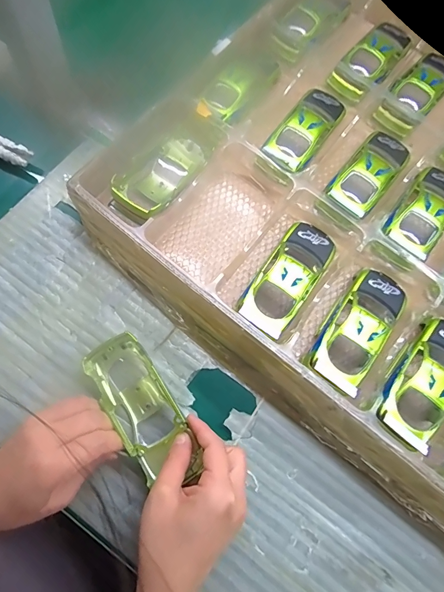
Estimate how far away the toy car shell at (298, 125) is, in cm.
38.5
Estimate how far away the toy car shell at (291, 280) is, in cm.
33.6
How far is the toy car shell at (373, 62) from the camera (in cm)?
42.0
